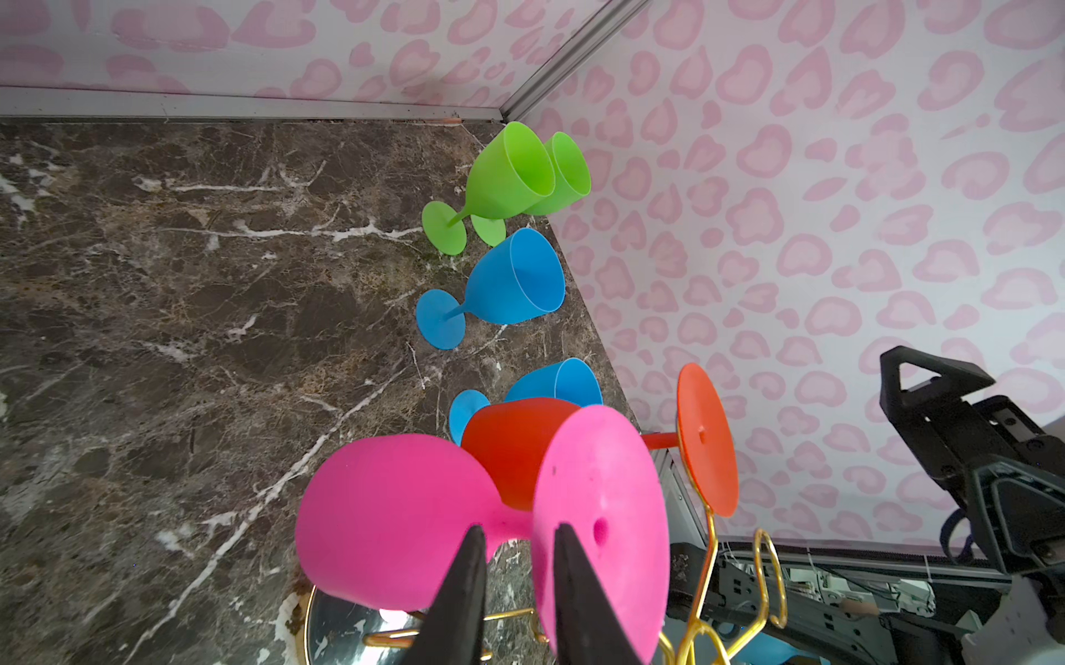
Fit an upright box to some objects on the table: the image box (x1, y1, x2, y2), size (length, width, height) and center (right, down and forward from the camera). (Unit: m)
- blue plastic goblet: [415, 228, 565, 350]; [0.085, 0.084, 0.167]; [-0.054, -0.040, 0.425] m

